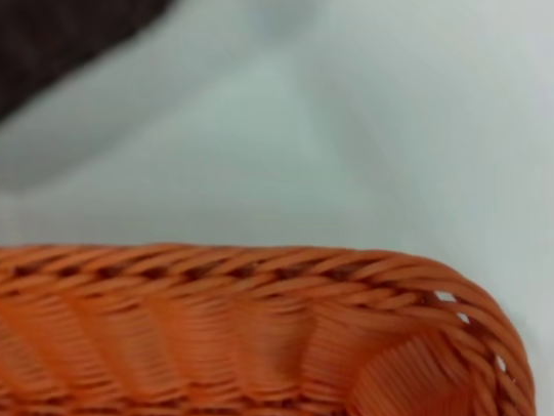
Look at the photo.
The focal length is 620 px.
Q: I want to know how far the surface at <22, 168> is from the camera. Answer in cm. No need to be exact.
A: 31cm
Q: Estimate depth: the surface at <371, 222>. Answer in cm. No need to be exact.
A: 30cm
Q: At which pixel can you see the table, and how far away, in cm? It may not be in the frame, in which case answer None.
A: <414, 121>, 31cm
